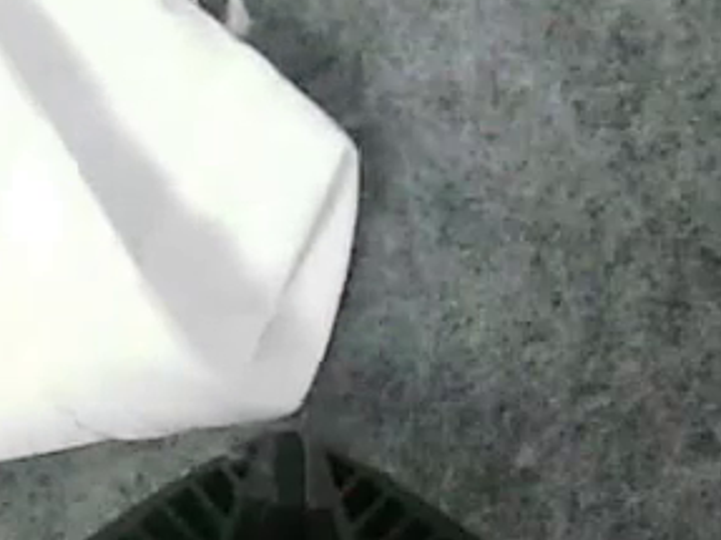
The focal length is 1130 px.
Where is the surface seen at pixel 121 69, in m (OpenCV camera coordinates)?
(-0.028, -0.023, 0.132)

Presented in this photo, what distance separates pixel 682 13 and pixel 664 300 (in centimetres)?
3.6

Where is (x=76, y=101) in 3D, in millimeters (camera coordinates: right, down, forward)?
(-33, -19, 132)

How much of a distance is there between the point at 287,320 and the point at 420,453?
2.3 centimetres

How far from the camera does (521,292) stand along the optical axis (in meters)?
0.139

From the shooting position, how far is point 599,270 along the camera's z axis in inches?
5.49

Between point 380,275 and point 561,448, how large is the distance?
3.1cm

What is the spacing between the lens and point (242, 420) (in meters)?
0.133

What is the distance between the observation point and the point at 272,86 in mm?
132

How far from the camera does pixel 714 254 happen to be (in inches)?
5.50

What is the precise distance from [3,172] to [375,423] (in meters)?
0.052

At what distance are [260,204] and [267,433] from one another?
0.027 meters

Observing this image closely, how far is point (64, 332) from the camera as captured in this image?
0.128m

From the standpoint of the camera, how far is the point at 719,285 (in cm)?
13.9

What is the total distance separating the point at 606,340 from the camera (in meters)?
0.139

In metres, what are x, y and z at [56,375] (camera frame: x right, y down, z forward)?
(-0.034, 0.012, 0.129)

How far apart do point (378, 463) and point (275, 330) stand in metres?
0.021

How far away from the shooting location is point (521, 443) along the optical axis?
13.7 cm
